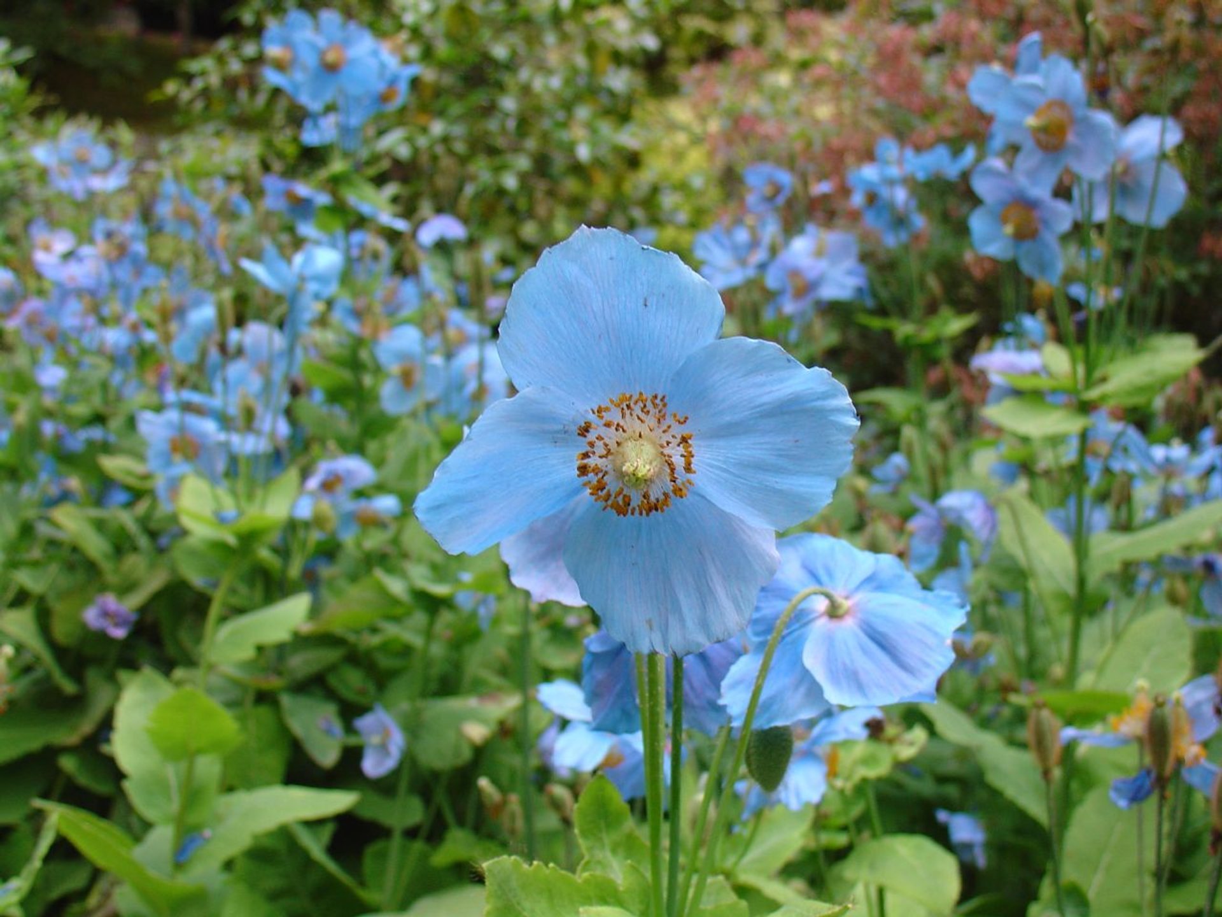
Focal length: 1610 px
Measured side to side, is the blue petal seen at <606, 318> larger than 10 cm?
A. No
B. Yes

A

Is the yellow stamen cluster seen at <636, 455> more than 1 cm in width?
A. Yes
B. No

A

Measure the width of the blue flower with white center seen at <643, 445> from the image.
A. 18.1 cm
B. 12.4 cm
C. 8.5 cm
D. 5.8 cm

C

